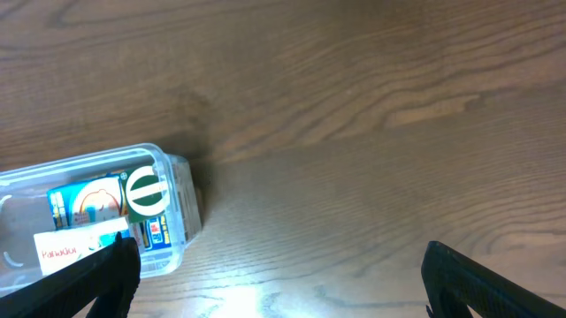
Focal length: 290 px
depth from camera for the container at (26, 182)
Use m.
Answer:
around 0.379 m
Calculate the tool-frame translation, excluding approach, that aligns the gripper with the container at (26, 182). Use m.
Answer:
0.340 m left / 0.116 m down
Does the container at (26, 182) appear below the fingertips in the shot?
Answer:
no
